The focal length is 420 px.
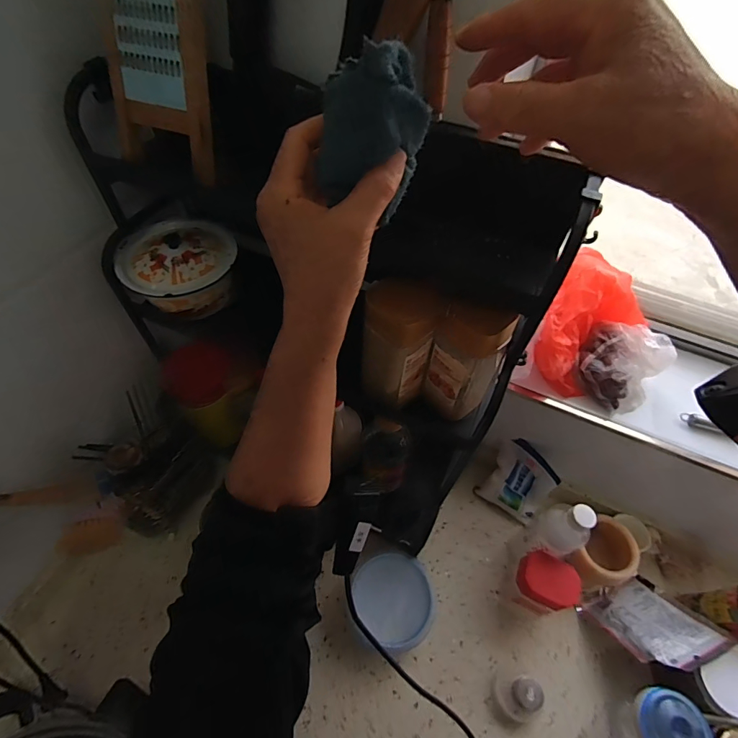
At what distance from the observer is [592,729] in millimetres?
605

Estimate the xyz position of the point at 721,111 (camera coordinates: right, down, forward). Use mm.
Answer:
(137, -100, 160)

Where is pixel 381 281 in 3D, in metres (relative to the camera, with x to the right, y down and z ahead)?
(0.012, -0.085, 0.401)

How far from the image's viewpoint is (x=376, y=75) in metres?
0.203

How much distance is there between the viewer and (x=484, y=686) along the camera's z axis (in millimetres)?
628

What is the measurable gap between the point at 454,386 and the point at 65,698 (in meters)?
0.684

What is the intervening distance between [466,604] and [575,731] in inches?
8.14

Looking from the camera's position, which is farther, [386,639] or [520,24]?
[386,639]

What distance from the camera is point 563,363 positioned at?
60.5cm

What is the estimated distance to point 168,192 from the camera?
18.18 inches

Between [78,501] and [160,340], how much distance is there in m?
0.284

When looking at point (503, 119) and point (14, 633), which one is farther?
point (14, 633)

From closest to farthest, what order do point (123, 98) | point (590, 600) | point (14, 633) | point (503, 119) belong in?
point (503, 119) → point (123, 98) → point (14, 633) → point (590, 600)

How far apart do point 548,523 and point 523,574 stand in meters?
0.084

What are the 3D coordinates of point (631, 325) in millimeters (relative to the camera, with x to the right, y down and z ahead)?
(401, -68, 634)

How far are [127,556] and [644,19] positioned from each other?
0.863 metres

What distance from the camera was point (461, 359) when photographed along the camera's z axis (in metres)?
0.417

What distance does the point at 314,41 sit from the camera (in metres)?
0.378

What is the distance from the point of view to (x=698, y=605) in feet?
2.104

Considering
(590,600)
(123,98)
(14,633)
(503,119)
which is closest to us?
(503,119)

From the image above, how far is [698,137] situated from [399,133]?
5.55 inches

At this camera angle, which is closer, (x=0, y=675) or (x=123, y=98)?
(x=123, y=98)

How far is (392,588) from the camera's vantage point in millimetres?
651
